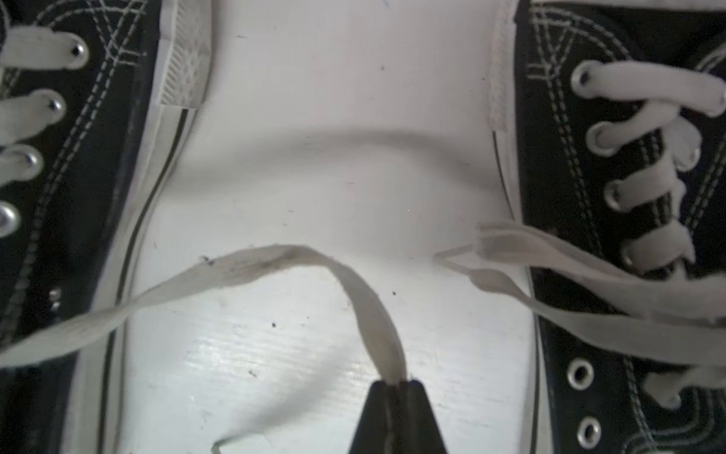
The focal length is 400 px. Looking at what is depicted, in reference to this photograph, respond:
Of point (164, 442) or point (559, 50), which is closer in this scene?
point (559, 50)

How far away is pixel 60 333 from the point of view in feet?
0.43

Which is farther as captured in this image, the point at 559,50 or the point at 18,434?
the point at 18,434

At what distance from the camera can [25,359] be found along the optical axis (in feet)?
0.43

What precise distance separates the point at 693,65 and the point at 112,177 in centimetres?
17.3

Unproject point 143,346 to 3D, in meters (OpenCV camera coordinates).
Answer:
(-0.089, 0.044, 0.177)

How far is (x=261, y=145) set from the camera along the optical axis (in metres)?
0.15

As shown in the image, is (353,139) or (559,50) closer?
(559,50)

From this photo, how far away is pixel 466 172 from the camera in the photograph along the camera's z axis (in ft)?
0.49

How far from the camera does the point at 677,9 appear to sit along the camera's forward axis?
3.82 inches

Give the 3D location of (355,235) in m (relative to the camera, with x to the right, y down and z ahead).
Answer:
(-0.002, 0.002, 0.158)

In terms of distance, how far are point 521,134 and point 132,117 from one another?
0.12 m

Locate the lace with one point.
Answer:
[247,264]

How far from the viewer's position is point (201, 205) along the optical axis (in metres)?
0.16

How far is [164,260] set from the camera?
0.17 metres

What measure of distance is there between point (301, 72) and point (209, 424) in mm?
139

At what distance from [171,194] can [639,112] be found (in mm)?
163

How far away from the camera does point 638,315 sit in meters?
0.10
